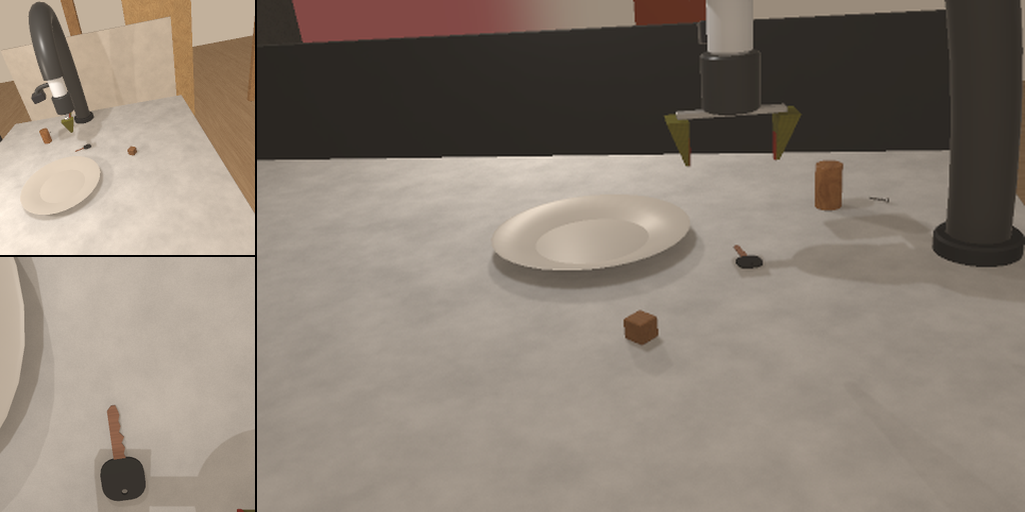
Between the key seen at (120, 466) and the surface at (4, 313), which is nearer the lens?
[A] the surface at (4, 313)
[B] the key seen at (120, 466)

[A] the surface at (4, 313)

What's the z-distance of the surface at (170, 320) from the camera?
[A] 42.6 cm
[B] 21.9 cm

[B] 21.9 cm

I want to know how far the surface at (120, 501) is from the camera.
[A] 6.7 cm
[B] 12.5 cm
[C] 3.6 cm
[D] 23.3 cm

[D] 23.3 cm

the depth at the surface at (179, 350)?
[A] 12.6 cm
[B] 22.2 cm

[B] 22.2 cm

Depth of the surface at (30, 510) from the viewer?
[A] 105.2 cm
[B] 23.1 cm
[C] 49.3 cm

[B] 23.1 cm

